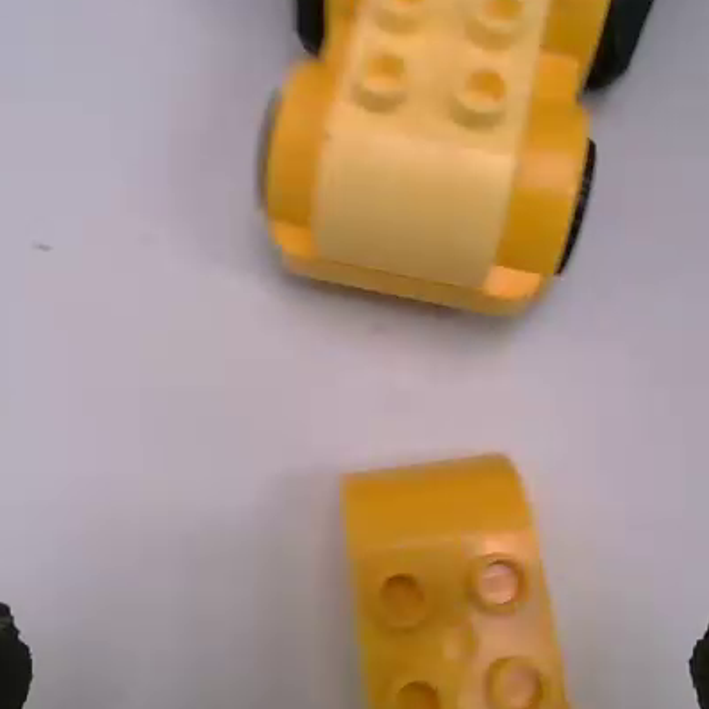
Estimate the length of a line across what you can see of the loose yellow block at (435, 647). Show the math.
True size ≈ 3.1 cm
Opposite edges: (361, 657), (555, 631)
Apparent size = √((555 - 361)² + (657 - 631)²) = 196 px
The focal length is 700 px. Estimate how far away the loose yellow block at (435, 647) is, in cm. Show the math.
Distance from the camera = focal length · true size / apparent size = 700 · 3.1 / 196 = 11.1 cm
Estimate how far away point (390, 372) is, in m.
0.143
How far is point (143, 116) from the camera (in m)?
0.160
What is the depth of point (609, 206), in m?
0.152
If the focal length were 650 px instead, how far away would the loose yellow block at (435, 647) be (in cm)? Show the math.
Distance from the camera = focal length · true size / apparent size = 650 · 3.1 / 196 = 10.3 cm
